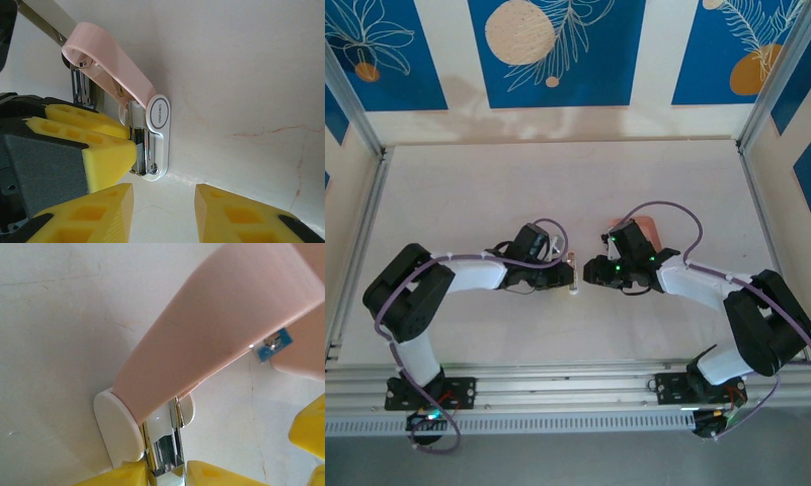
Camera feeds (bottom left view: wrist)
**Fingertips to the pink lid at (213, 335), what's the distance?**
2.5 in

